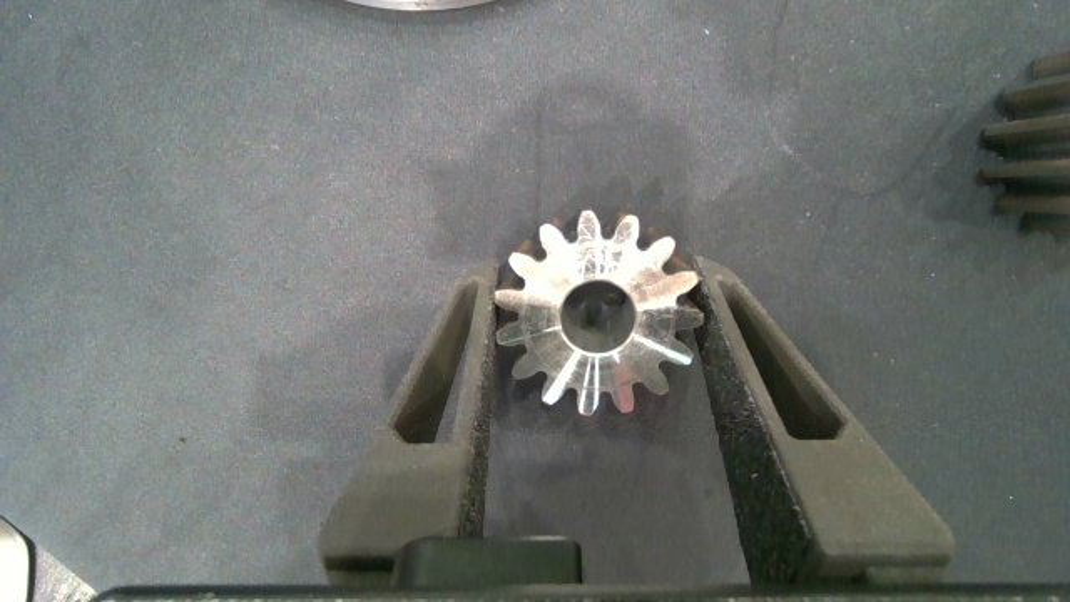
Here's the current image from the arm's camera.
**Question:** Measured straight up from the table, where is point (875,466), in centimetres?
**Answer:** 6.1 cm

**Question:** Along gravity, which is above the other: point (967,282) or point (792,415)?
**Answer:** point (792,415)

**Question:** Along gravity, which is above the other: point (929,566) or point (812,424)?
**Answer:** point (929,566)

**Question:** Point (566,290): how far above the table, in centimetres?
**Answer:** 2.5 cm

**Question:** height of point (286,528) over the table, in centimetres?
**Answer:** 0.0 cm

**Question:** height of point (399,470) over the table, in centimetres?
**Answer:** 6.6 cm

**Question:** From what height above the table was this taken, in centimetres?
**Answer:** 12.9 cm

